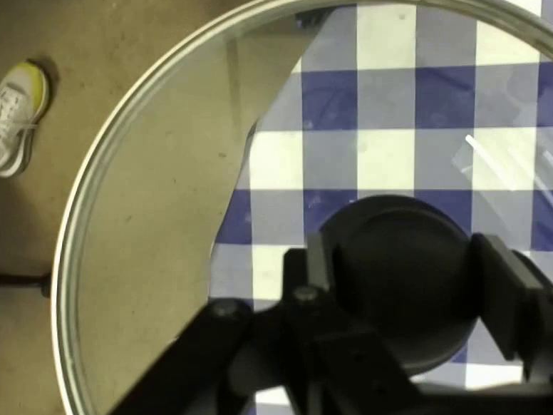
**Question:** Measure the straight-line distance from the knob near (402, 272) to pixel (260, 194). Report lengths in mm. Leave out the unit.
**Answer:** 256

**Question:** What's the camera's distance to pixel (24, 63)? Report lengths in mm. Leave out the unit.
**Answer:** 1185

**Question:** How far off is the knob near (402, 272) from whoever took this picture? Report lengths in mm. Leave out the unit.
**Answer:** 160

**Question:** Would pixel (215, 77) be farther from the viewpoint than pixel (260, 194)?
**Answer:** no

